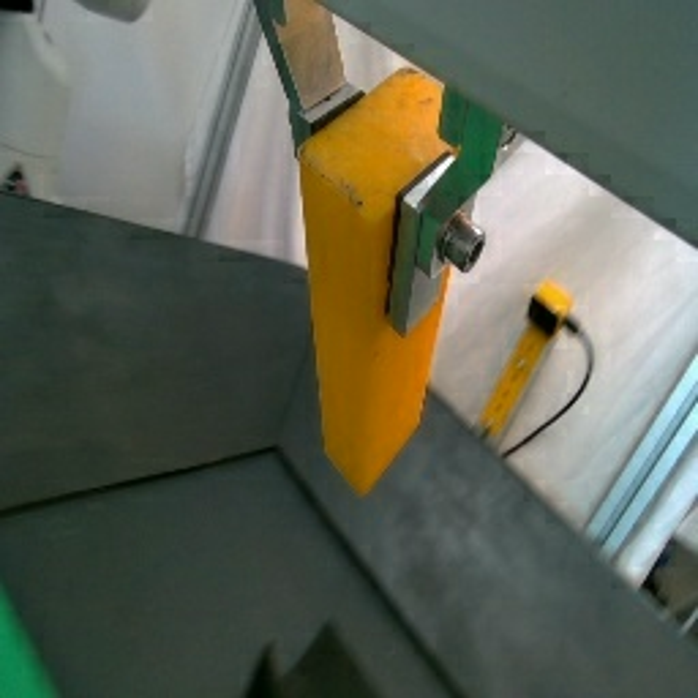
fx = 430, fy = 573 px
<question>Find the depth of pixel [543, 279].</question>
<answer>about 61.3 centimeters</answer>
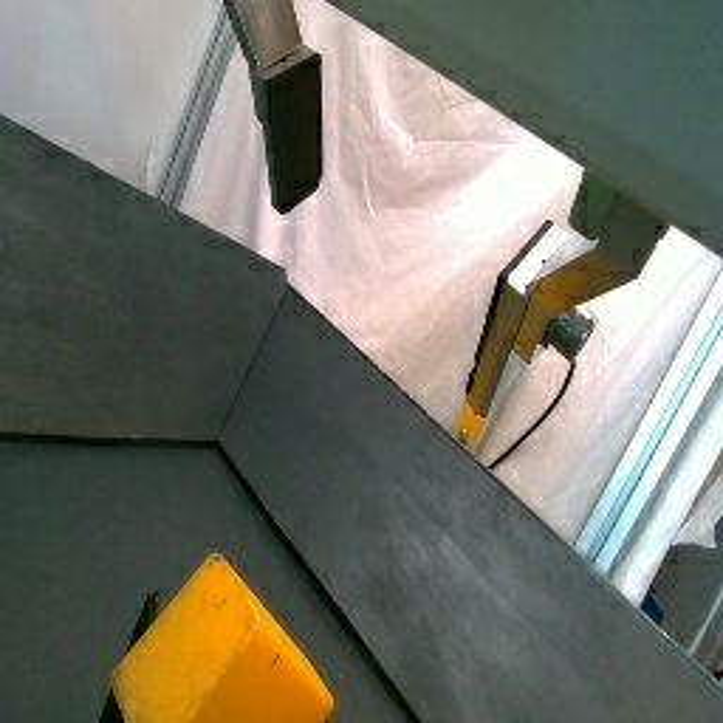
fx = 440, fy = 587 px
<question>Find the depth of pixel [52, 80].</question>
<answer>about 80.9 centimeters</answer>
